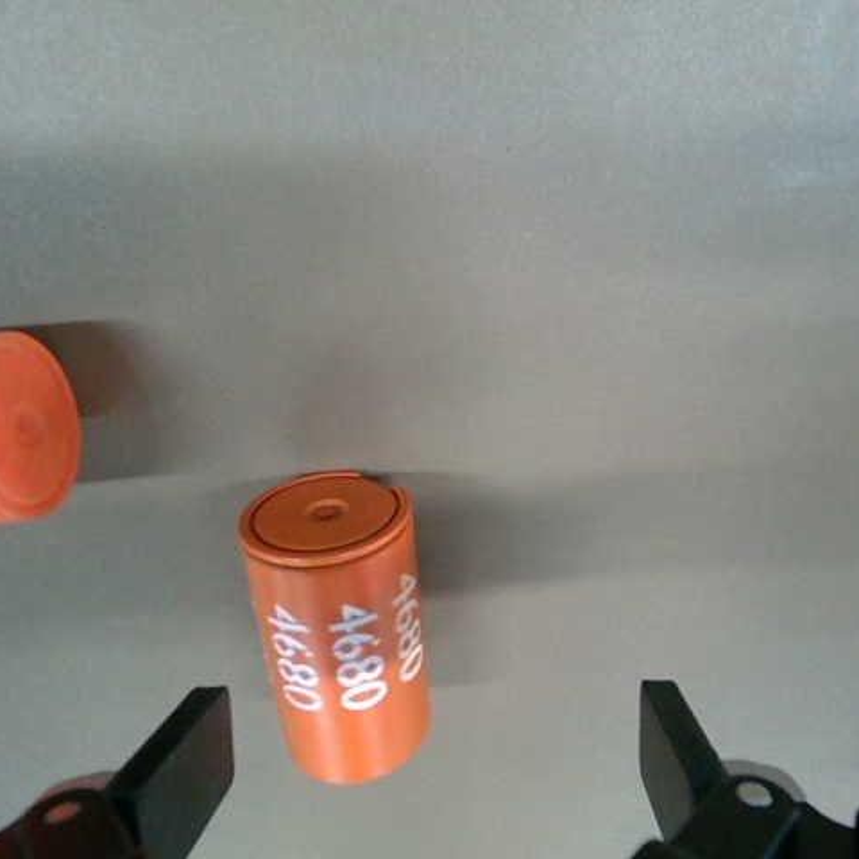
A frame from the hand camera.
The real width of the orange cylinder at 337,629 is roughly 42 millimeters.
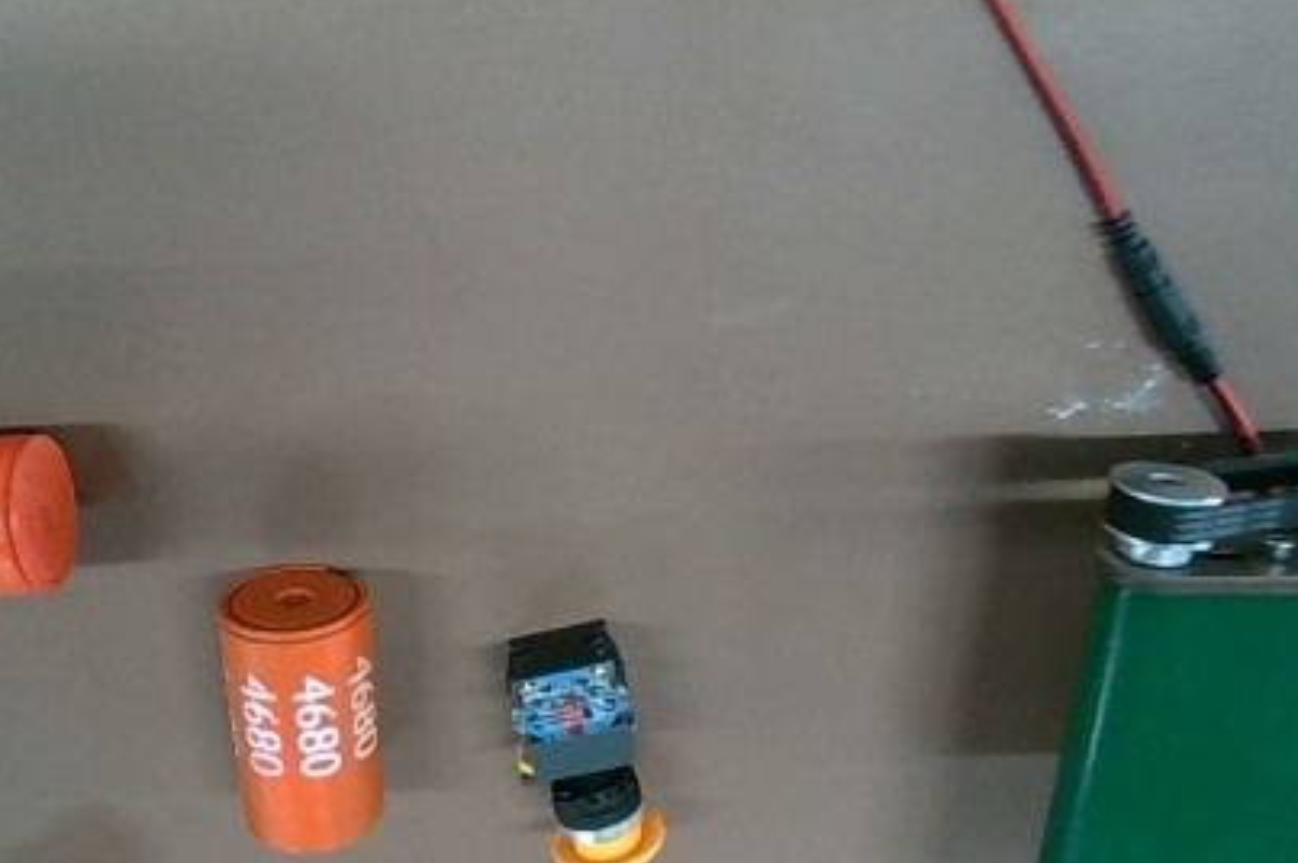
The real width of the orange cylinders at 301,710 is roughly 44 millimeters.
